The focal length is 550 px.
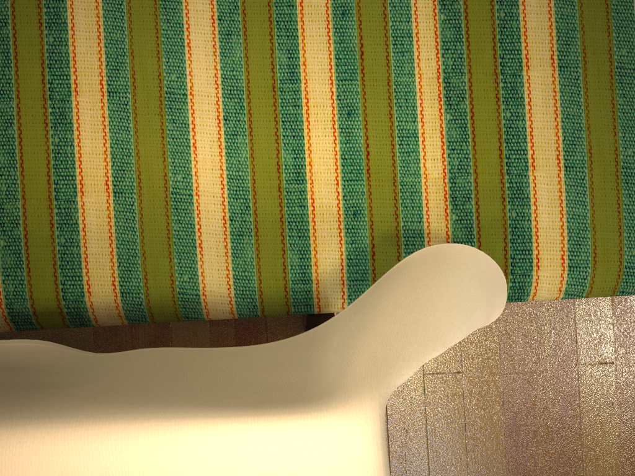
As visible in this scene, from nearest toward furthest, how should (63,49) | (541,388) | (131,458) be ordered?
(131,458) < (63,49) < (541,388)

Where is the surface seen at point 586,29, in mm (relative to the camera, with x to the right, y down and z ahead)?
(454, -352, 929)

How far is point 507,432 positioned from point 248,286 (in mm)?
750

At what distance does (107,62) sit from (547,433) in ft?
3.97

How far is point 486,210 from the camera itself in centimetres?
93

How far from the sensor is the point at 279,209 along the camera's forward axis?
0.93 m

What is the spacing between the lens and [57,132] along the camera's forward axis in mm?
923

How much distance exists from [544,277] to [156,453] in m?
0.70

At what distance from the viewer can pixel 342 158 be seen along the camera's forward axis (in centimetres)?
93

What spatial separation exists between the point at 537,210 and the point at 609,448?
704 mm

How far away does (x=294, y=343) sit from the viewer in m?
0.74

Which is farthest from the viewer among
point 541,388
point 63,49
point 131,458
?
point 541,388

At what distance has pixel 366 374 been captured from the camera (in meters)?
0.56

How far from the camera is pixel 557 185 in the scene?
3.04ft

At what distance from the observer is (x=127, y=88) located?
3.03 ft

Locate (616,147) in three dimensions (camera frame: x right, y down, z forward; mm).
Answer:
(504, -153, 928)

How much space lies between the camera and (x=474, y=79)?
0.93m

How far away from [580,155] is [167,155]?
70 cm

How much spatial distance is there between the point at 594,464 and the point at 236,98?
1139 mm

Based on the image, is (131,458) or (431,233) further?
(431,233)

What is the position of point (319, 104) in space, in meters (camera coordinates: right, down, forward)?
(0.00, -0.23, 0.93)

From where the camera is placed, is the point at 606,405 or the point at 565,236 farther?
the point at 606,405
